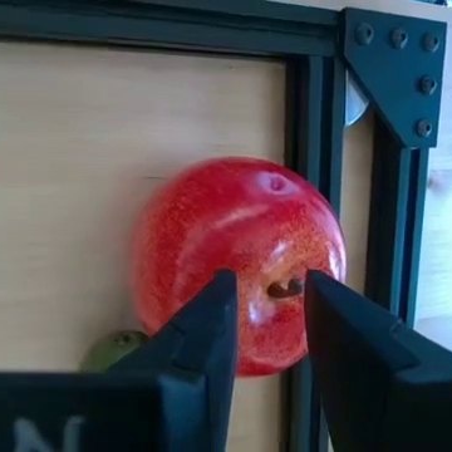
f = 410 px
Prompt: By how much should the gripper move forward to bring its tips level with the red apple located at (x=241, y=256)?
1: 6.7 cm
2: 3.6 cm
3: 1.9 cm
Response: 3

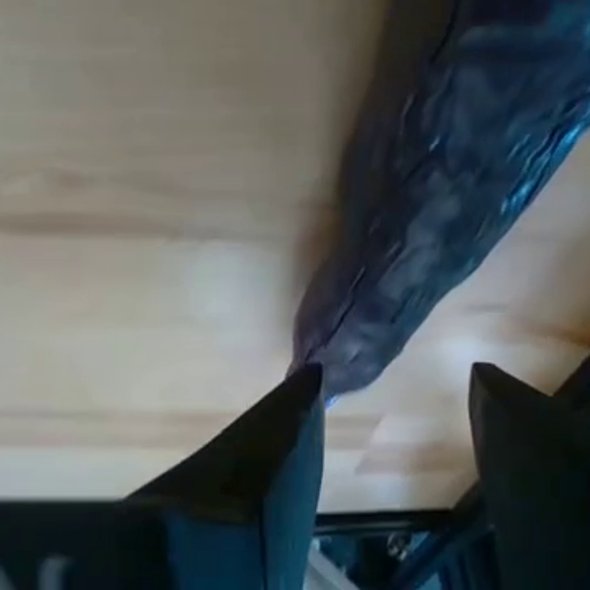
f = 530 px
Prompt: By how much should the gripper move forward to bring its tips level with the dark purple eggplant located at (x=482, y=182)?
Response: 0.7 cm

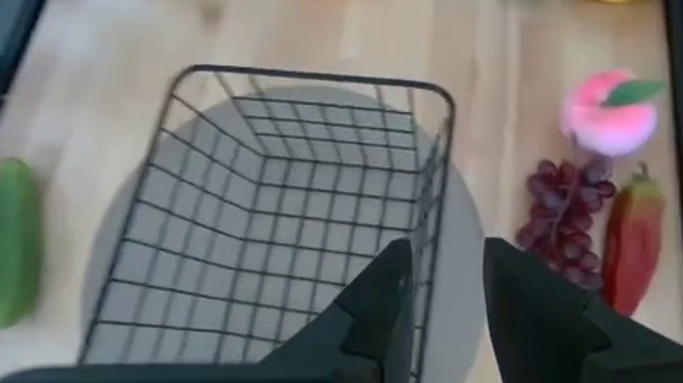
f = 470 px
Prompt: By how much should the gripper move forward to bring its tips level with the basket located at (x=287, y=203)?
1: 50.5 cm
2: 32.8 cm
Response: 2

